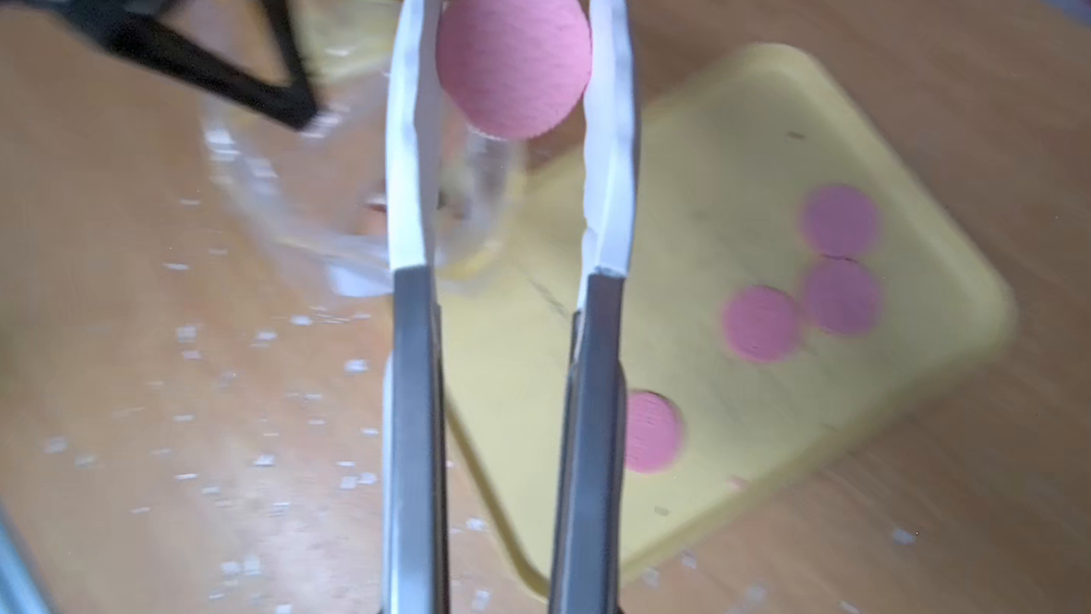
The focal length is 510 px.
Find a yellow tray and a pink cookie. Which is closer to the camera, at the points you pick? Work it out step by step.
Yellow tray: pixel (759, 132), depth ≈ 32.8 cm
Pink cookie: pixel (515, 27), depth ≈ 10.7 cm
Compare the depths: 10.7 < 32.8
Closer: pink cookie
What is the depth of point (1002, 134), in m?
0.307
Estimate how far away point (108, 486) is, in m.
0.337
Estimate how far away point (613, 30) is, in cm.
10.2
